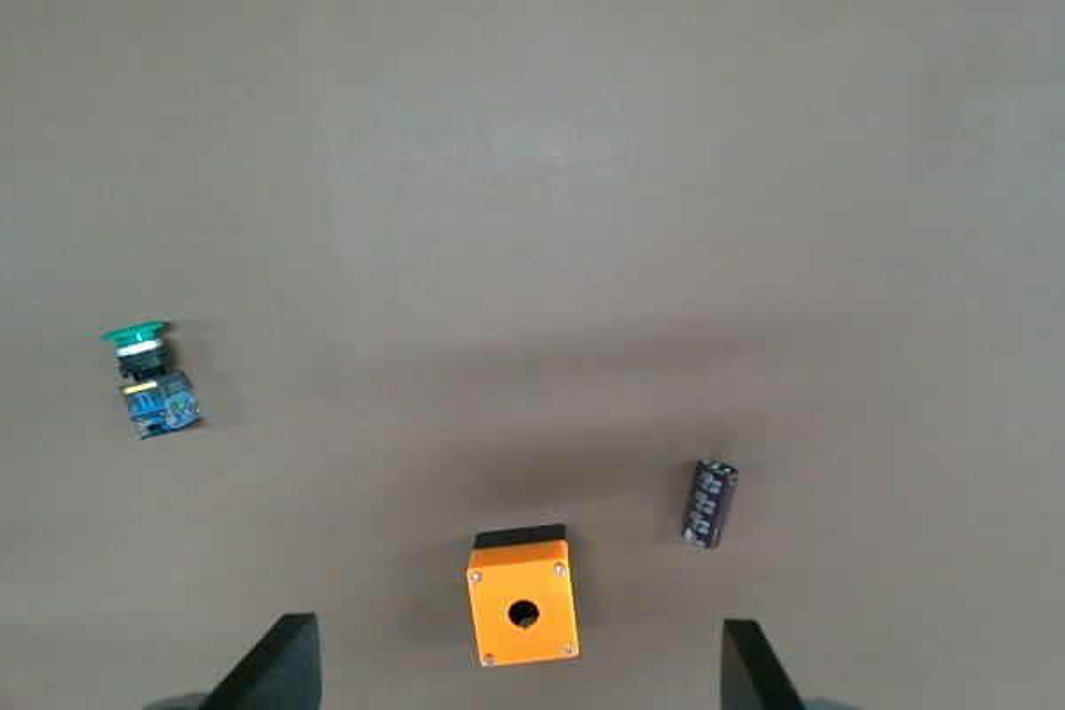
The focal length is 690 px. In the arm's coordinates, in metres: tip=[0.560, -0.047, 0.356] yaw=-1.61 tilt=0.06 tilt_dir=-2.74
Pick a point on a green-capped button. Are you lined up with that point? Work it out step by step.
Green-capped button: at (146, 378)
Going straight down, the gripper lands at: (540, 382)
Error right in the image ~ -0.277 m
Error up in the image ~ 0.011 m
Image right, in the arm's axes = (cos(yaw), sin(yaw)) = (cos(-1.61), sin(-1.61)) = (-0.039, -0.999)
Image up, in the arm's axes = (-sin(yaw), cos(yaw)) = (0.999, -0.039)
Move = error right * image right + error up * image up = -0.277 * (-0.039, -0.999) + 0.011 * (0.999, -0.039) = (0.022, 0.276) m
Target = tip + move = (0.560, -0.047) + (0.022, 0.276) = (0.582, 0.229) m
Distance to move = sqrt(0.022**2 + 0.276**2) = 0.277 m
Lined up (within 0.02 m)? 0.277 >= 0.02, so no
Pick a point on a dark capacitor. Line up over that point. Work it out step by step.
Dark capacitor: at (710, 501)
Going straight down, the gripper lands at: (540, 382)
Error right in the image ~ 0.127 m
Error up in the image ~ -0.089 m
Image right, in the arm's axes = (cos(yaw), sin(yaw)) = (cos(-1.61), sin(-1.61)) = (-0.039, -0.999)
Image up, in the arm's axes = (-sin(yaw), cos(yaw)) = (0.999, -0.039)
Move = error right * image right + error up * image up = 0.127 * (-0.039, -0.999) + (-0.089) * (0.999, -0.039) = (-0.094, -0.123) m
Target = tip + move = (0.560, -0.047) + (-0.094, -0.123) = (0.466, -0.170) m
Distance to move = sqrt((-0.094)**2 + (-0.123)**2) = 0.155 m
Already lined up (within 0.02 m)? 0.155 >= 0.02, so no
